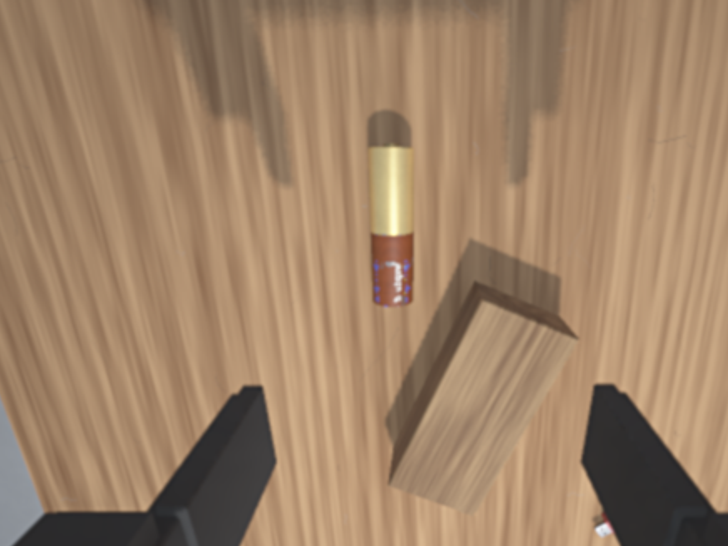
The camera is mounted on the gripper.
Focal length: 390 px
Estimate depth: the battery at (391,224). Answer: The battery at (391,224) appears at a camera distance of 6.1 in.
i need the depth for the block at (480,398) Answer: The camera is separated from the block at (480,398) by 6.4 in.
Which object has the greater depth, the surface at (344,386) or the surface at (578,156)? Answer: Of the surface at (344,386) and the surface at (578,156), the camera is farther from the surface at (344,386).
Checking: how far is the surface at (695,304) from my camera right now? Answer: The camera depth at the surface at (695,304) is 6.3 in.
